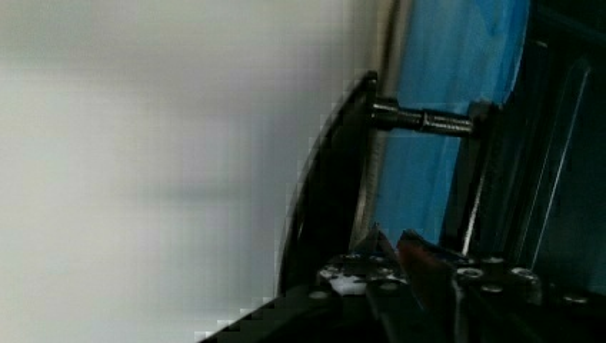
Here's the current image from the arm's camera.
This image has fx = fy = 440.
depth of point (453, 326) around 11.7 cm
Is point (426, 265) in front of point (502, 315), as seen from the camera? no
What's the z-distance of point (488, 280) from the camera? around 11.4 cm
